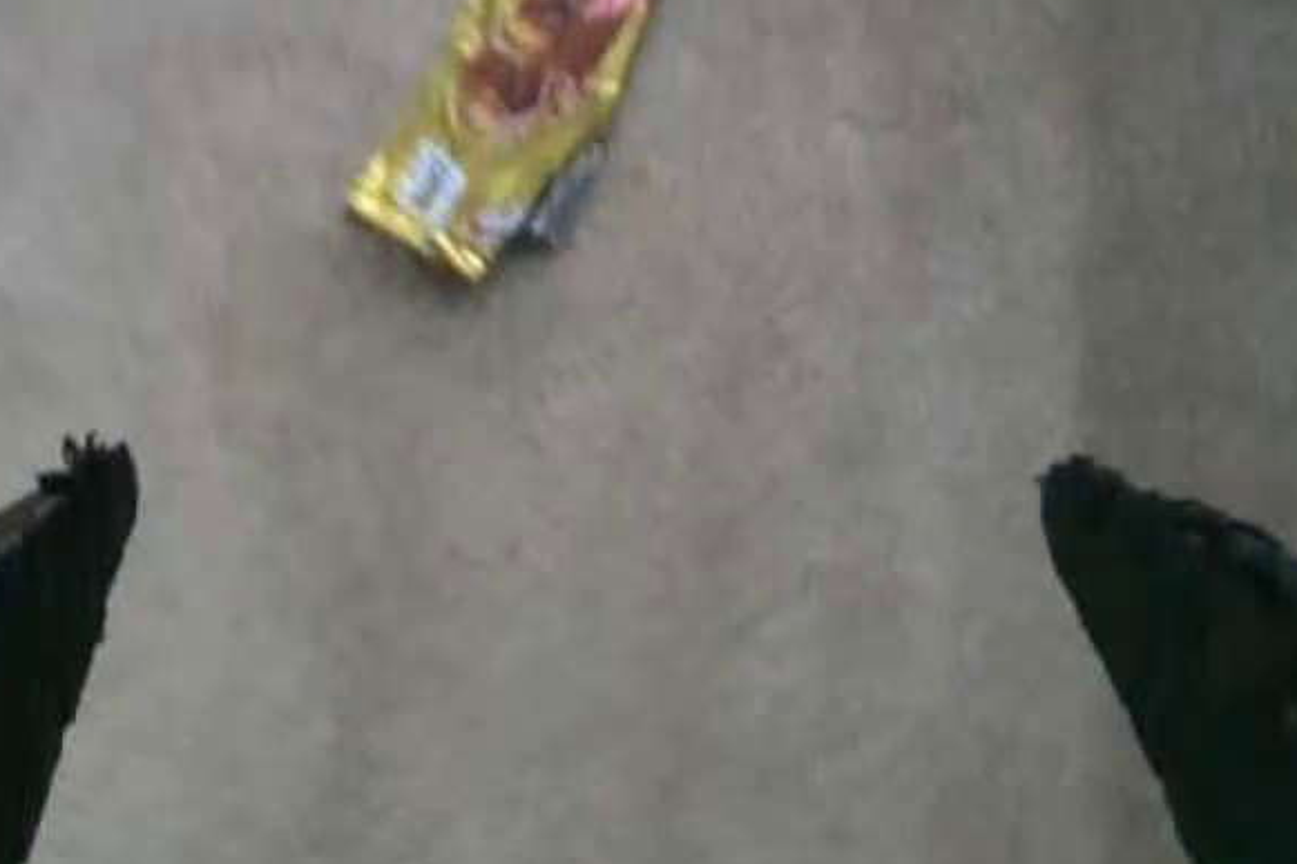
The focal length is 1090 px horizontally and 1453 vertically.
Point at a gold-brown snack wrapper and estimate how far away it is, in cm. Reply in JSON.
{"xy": [527, 45], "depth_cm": 44.4}
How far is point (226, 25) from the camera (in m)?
0.466
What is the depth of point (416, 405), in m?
0.382
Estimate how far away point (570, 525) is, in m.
0.361
